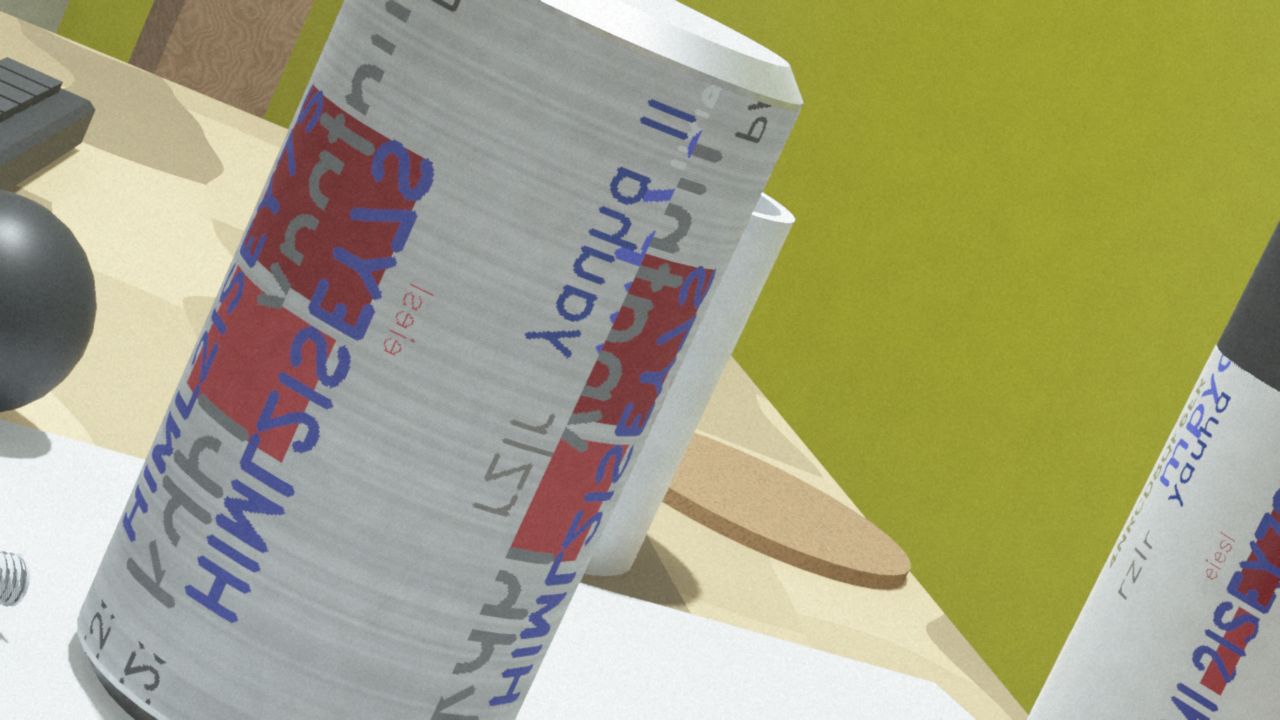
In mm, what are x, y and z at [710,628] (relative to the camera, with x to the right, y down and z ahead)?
(15, 56, 591)

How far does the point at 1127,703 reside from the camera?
35.4cm

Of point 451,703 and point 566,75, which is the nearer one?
point 566,75

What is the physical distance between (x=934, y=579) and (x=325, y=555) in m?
3.237

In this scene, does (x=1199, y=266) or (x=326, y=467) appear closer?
(x=326, y=467)

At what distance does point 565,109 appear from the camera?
379 millimetres

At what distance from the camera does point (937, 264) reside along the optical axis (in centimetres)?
364.6

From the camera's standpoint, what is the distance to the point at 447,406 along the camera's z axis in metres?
0.387

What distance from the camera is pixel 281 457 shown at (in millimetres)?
392

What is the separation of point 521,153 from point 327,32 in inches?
158.35

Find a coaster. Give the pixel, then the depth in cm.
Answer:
[782,517], 70.5 cm

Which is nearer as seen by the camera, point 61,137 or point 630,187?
point 630,187

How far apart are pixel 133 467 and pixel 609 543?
0.366ft

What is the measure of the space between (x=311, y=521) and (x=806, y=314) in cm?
337.8

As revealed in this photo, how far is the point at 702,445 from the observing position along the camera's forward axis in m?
0.745

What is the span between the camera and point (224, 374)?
400 millimetres

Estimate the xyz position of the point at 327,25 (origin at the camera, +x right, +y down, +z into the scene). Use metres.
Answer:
(-0.477, -0.511, 4.350)

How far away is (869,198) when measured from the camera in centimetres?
372.0
